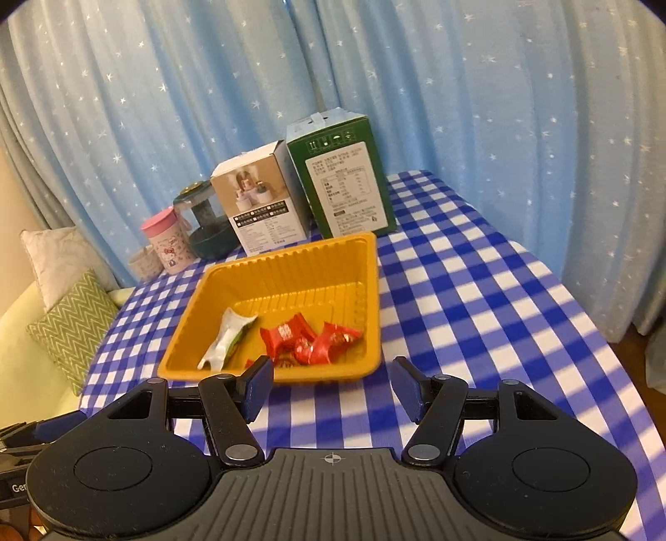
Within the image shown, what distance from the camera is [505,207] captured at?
2.497ft

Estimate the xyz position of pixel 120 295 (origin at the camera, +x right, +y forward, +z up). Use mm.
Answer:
(-945, 1162, -32)

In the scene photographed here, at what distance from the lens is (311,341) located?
0.371 metres

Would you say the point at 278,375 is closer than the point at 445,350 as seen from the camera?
Yes

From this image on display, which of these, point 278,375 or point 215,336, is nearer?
point 278,375

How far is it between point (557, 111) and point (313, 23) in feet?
2.141

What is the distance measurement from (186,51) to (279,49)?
0.967 feet

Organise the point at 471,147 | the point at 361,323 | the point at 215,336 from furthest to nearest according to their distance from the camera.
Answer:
the point at 471,147 > the point at 215,336 > the point at 361,323

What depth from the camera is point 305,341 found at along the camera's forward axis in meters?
0.368

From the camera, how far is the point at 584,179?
64.1 centimetres

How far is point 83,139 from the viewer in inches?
32.34

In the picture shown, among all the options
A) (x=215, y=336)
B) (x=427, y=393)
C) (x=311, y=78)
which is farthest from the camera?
(x=311, y=78)

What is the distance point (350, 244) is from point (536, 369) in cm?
28.0

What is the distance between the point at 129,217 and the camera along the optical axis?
3.446ft

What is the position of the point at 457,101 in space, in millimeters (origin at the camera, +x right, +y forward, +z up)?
(302, 608, 450)

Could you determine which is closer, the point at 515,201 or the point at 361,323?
the point at 361,323

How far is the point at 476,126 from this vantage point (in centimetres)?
63.9

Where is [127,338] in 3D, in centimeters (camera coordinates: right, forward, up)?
(-41.4, 52.8, -10.1)

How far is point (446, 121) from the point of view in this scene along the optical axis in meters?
0.652

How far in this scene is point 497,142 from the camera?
0.650 m

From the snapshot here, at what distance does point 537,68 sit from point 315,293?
0.767 m

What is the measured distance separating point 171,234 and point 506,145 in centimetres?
84.9

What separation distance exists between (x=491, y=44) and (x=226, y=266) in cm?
75.1
